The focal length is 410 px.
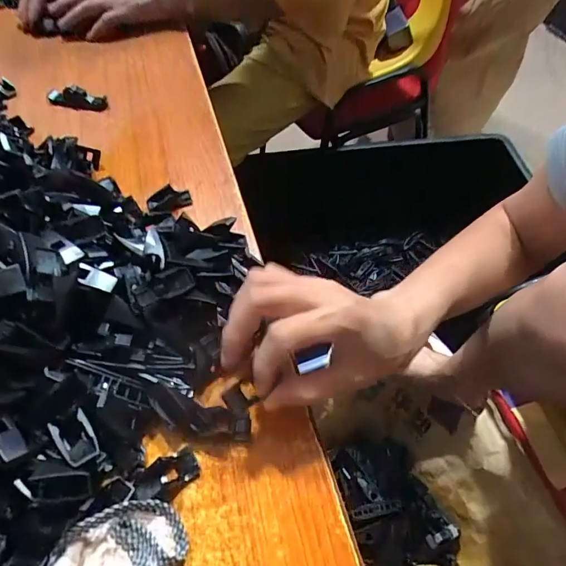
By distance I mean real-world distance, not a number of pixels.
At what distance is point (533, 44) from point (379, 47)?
0.660 meters

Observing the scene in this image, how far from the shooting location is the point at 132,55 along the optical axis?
1.769ft

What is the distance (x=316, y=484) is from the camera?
25.1cm

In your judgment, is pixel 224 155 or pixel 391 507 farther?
pixel 391 507

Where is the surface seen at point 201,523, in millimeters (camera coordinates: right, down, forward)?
(-48, 141, 243)

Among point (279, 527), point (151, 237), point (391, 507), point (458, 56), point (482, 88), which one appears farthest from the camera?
point (482, 88)

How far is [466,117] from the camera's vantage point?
4.273 feet

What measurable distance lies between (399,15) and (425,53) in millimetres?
178

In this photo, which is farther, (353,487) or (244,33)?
(244,33)

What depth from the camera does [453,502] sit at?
0.580 m

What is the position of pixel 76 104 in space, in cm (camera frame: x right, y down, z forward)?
(-25.1, -21.8, 50.3)

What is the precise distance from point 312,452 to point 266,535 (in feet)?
0.175

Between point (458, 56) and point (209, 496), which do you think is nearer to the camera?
point (209, 496)

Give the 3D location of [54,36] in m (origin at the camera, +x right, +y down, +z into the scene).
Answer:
(-0.337, -0.364, 0.610)

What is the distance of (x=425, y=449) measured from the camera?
2.055 ft

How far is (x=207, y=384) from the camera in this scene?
28.7cm

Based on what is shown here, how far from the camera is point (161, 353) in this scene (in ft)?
0.905

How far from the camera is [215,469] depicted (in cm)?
25.9

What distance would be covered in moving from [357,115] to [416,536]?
0.806 m

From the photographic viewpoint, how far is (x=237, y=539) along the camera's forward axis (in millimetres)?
237

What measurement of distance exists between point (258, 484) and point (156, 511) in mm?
61

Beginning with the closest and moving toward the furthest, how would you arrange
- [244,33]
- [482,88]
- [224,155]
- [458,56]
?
1. [224,155]
2. [244,33]
3. [458,56]
4. [482,88]

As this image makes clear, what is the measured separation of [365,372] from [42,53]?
0.653 metres
